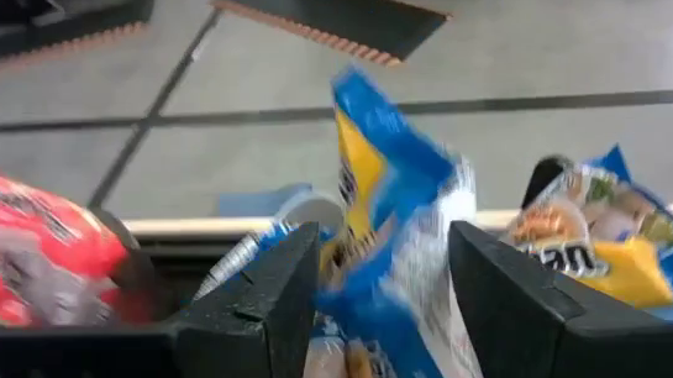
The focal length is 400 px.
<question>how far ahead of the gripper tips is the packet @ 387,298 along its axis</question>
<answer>6 mm</answer>
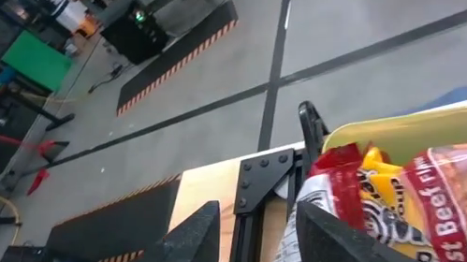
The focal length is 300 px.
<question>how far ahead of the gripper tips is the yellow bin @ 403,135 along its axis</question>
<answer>89 mm</answer>
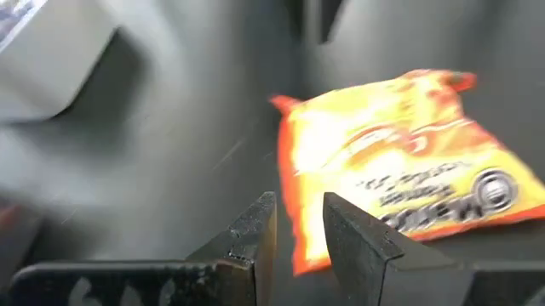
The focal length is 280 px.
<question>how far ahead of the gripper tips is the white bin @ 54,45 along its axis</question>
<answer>223 mm</answer>
